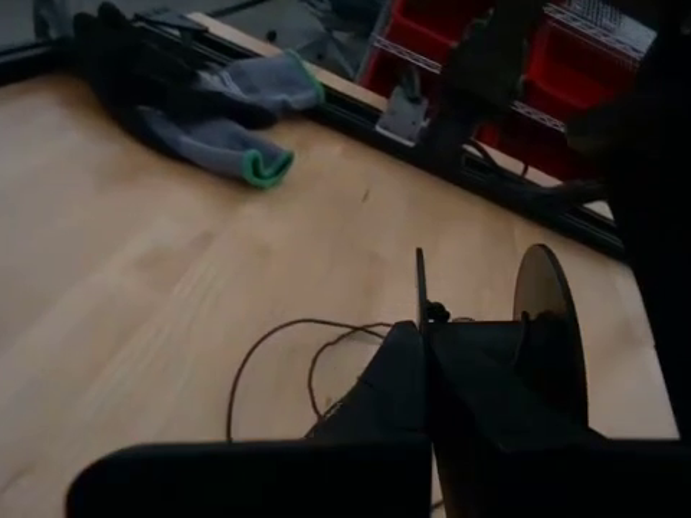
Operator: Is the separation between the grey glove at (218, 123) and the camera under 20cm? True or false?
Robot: false
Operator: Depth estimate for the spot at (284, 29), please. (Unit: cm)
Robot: 314.4cm
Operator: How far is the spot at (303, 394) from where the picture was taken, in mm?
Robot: 269mm
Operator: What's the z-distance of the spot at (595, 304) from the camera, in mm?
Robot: 458mm
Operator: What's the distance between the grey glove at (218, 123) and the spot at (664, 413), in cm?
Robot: 45.4cm
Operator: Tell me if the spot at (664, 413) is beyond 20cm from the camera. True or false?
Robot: true
